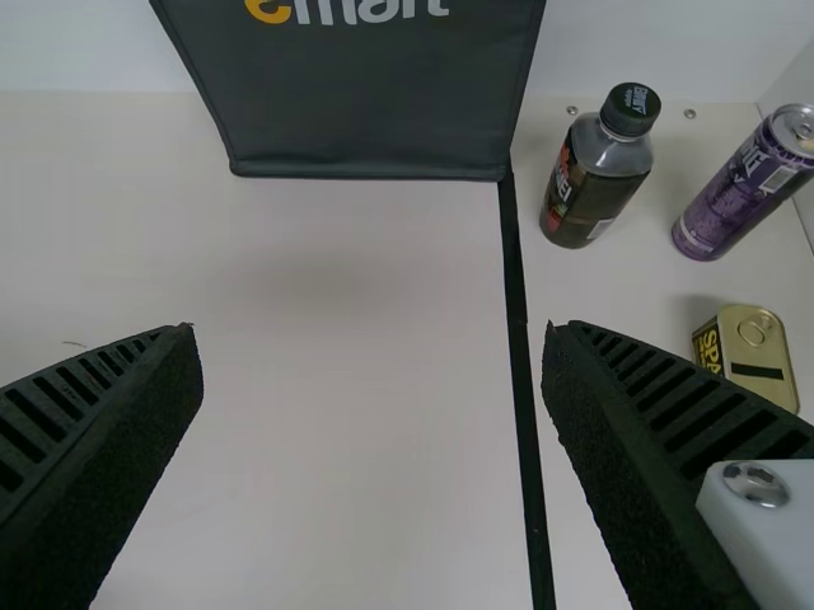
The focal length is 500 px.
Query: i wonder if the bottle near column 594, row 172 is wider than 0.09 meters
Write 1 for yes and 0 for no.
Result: 0
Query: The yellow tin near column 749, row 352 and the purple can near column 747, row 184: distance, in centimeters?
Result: 14.0 centimeters.
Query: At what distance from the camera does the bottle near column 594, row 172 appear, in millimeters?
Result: 402 millimeters.
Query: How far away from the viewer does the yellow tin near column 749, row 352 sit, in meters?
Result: 0.415 meters.
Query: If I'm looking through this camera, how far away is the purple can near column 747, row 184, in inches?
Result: 16.1 inches.
